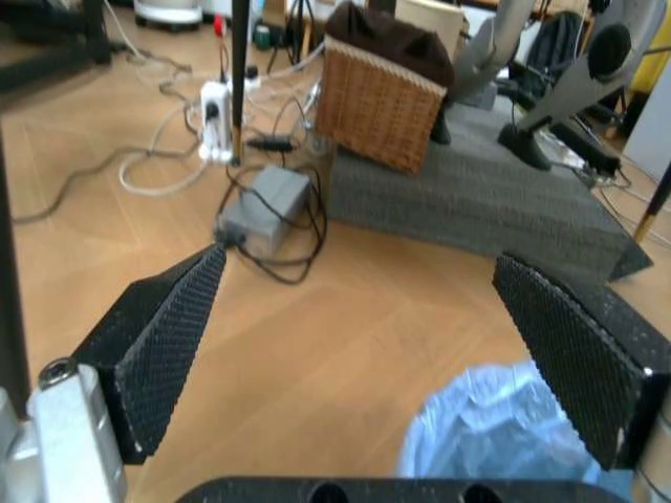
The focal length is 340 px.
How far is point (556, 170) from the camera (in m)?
1.05
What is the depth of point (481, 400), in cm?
28.1
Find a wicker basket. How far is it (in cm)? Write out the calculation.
Location: (379, 109)
Edge pixels: (322, 86), (431, 130)
Size in pixels = √((431 - 322)² + (130 - 86)²) = 118 px
Physical size ≈ 27.8 cm
Distance = focal length · physical size / size in pixels = 340 · 27.8 / 118 = 80.1 cm
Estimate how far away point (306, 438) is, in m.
0.49
